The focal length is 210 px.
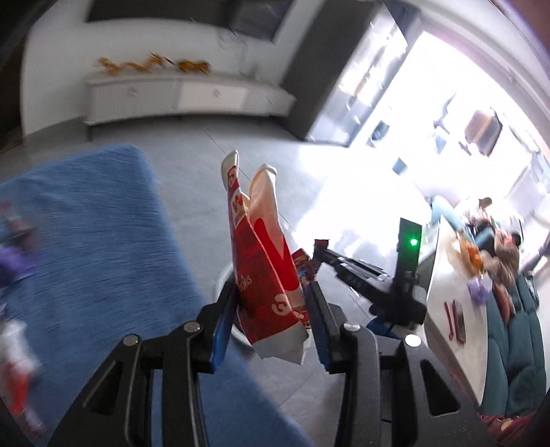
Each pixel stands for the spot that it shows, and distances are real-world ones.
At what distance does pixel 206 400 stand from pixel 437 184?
4.15 meters

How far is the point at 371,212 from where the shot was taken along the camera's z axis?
156.6 cm

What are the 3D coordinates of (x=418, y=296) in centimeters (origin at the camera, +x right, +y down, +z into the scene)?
(15.6, 6.9, 17.7)

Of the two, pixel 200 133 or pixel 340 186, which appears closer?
pixel 200 133

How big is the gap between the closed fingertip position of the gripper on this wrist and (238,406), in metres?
0.13

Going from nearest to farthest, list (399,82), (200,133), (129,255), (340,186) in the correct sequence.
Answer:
(129,255)
(200,133)
(340,186)
(399,82)

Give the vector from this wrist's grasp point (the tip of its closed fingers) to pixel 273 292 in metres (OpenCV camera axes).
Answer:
(0.001, -0.005, -0.031)

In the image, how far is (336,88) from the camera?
4.940 ft

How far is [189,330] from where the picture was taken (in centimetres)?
7.2

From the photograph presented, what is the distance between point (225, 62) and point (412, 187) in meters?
3.26

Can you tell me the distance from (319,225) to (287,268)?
107.6 centimetres

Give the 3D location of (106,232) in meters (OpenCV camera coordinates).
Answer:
(-0.199, 0.002, 0.196)

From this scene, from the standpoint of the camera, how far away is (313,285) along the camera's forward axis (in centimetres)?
10.5

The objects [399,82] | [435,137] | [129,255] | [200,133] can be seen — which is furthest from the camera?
[435,137]

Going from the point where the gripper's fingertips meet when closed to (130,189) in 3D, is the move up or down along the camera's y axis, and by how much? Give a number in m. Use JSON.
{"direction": "up", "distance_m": 0.095}

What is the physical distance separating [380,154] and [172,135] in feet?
11.22

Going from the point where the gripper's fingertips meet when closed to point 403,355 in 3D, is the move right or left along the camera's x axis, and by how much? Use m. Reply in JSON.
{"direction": "right", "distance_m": 0.048}

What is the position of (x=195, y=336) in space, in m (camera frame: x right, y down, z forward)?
(-0.029, 0.040, 0.069)

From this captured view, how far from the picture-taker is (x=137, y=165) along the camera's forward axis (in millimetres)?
282

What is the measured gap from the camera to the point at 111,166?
10.11 inches

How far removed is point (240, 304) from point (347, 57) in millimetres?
2042

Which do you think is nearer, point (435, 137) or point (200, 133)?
point (200, 133)

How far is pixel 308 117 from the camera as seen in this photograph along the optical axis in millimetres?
1782

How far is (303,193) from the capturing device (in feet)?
4.28

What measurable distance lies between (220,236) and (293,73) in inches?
73.16

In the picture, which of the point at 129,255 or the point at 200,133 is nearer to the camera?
the point at 129,255

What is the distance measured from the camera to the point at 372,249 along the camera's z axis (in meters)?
1.25
